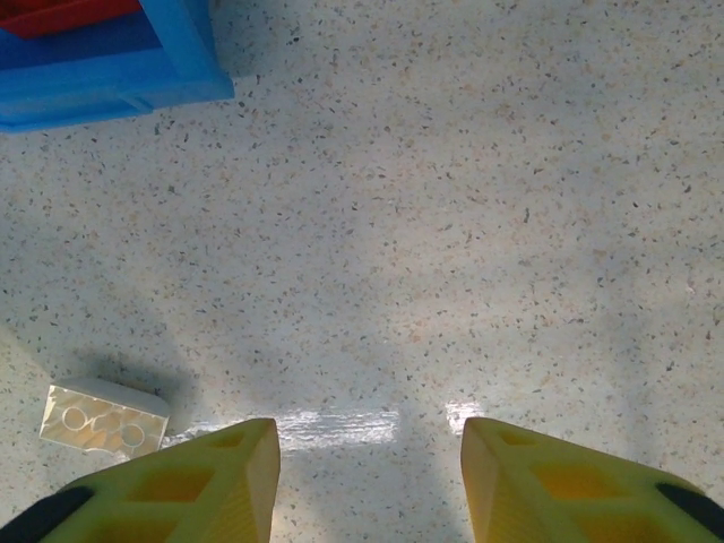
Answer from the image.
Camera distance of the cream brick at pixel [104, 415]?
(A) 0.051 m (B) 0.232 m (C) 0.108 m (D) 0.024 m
B
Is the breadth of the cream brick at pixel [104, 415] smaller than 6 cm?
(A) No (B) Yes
B
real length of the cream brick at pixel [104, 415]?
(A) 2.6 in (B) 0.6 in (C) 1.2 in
A
